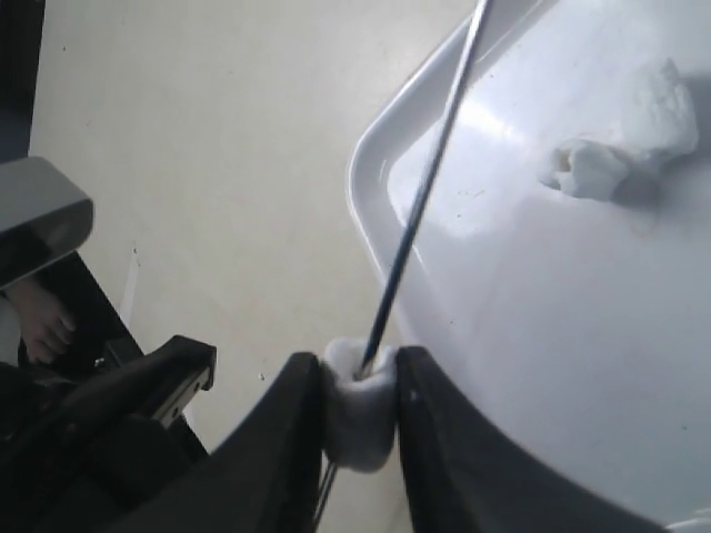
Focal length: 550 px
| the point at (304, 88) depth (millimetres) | 295 |
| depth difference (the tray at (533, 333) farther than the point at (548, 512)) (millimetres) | 136 |
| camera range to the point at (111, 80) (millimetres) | 511 |
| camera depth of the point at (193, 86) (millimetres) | 390 |
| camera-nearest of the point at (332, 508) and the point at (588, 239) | point at (588, 239) |
